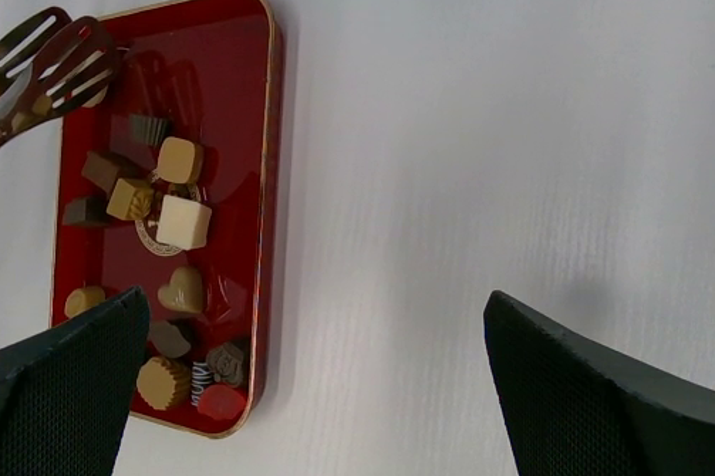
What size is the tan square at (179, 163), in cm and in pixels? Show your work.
Actual size: about 2.5 cm
Edge pixels: (176, 183), (183, 139)
Size in the image = sqrt((183 - 176)^2 + (183 - 139)^2) = 45 px
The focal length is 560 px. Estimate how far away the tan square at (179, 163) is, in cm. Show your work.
Distance = focal length * actual size / size in the image = 560 * 2.5 / 45 = 31.1 cm
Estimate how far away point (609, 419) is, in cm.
8.6
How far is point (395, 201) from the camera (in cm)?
26.4
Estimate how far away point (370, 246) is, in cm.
27.0
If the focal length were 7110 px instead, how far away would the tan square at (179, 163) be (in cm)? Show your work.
Distance = focal length * actual size / size in the image = 7110 * 2.5 / 45 = 395.0 cm
